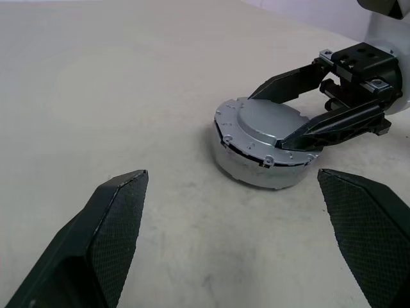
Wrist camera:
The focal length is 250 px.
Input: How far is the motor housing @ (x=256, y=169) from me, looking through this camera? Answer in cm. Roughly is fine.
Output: I'd estimate 18cm.
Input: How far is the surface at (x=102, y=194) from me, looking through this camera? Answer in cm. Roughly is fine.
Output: I'd estimate 7cm.
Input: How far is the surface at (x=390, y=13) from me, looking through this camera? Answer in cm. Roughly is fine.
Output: I'd estimate 17cm.
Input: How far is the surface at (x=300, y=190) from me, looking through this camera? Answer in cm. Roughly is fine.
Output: I'd estimate 21cm.
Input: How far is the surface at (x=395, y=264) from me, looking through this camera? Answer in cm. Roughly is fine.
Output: I'd estimate 6cm.
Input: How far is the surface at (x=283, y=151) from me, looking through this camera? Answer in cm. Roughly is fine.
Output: I'd estimate 18cm.
